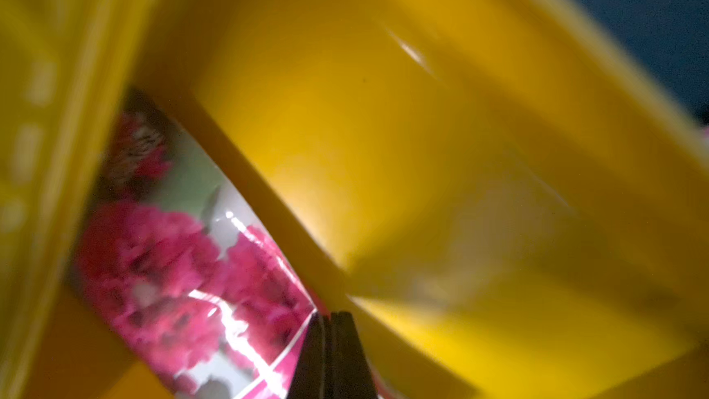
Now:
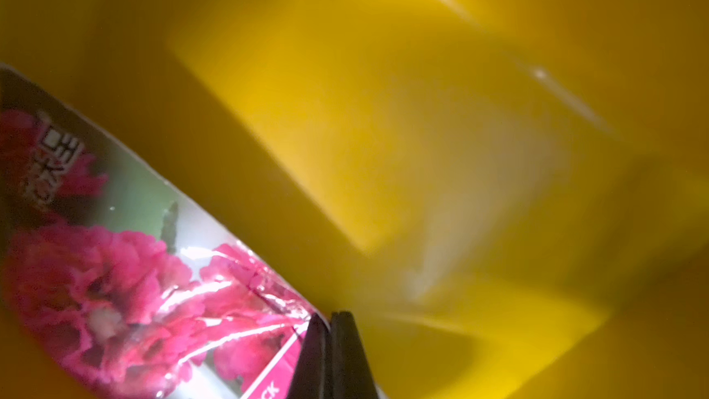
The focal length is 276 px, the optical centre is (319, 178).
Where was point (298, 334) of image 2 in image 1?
moved
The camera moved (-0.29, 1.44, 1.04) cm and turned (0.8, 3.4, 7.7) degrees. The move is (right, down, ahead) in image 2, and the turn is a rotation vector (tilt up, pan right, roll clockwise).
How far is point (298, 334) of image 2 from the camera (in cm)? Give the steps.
In image 1: it moved, so can't triangulate
Estimated depth ~ 9.0 cm
